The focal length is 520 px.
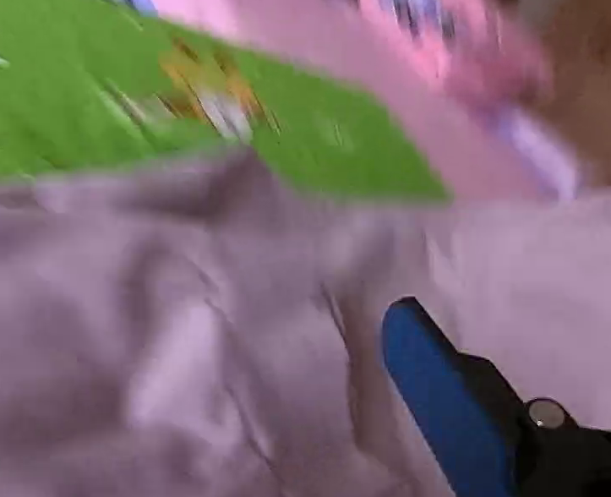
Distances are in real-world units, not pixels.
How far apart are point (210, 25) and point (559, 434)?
3.260ft

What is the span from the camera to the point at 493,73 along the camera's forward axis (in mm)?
1532

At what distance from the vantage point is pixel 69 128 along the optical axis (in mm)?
300

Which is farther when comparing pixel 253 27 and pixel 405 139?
pixel 253 27

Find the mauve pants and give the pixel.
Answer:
(88, 408)

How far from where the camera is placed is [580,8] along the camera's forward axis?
8.087 feet

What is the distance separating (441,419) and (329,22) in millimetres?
1307

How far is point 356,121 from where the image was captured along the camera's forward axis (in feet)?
2.007

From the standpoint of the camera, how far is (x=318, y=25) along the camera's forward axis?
3.872 ft

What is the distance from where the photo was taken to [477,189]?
105.4 cm

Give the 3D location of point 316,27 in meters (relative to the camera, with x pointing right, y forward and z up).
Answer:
(0.042, 1.159, 0.512)

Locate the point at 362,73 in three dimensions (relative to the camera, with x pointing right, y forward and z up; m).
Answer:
(0.135, 1.106, 0.376)

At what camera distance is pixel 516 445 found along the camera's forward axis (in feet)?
0.254

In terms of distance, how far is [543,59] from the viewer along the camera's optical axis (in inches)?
66.06

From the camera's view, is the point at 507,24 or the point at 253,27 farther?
the point at 507,24

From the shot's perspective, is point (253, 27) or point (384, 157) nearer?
point (384, 157)

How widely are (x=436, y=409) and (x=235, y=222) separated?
23.6cm

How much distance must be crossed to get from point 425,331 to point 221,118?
13.86 inches
